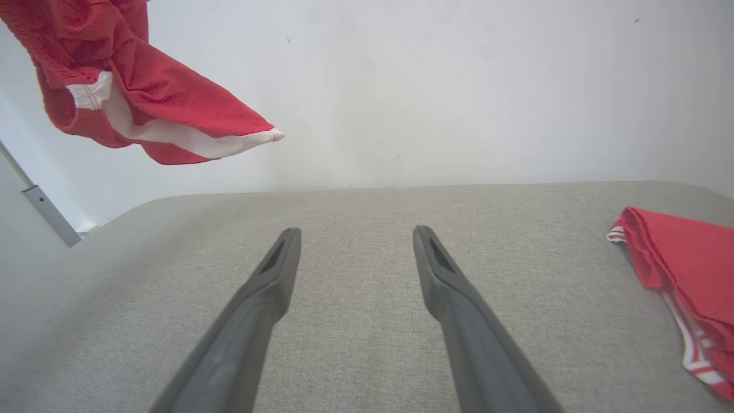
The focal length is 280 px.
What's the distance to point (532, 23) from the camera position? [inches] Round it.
That's 17 inches.

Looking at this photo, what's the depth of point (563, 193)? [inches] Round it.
It's 15 inches away.

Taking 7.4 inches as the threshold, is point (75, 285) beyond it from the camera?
Yes

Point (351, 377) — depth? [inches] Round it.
8 inches, roughly.

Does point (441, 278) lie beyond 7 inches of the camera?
No

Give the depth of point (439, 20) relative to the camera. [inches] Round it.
Point (439, 20) sits about 18 inches away.

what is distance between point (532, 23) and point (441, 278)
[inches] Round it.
approx 21 inches

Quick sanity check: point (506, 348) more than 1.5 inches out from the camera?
Yes

